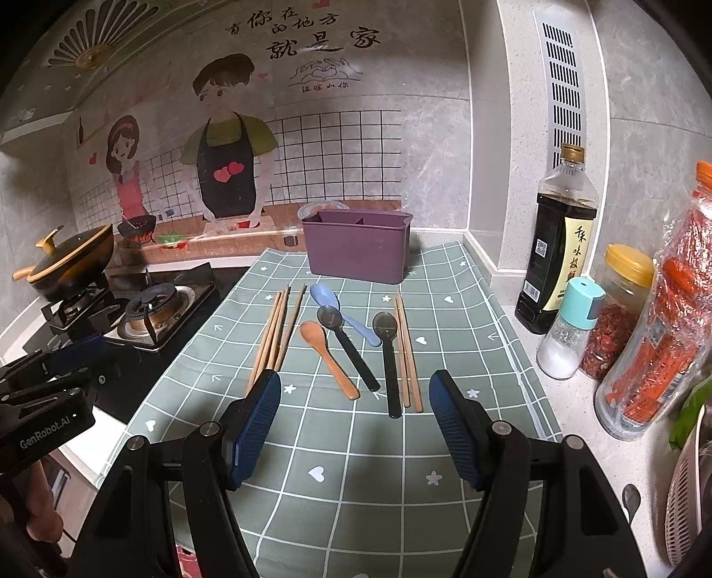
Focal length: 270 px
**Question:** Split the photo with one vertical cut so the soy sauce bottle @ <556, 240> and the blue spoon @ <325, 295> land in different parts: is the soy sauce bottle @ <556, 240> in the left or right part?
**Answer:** right

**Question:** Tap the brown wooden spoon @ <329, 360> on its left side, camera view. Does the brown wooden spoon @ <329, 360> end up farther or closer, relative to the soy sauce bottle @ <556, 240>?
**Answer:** closer

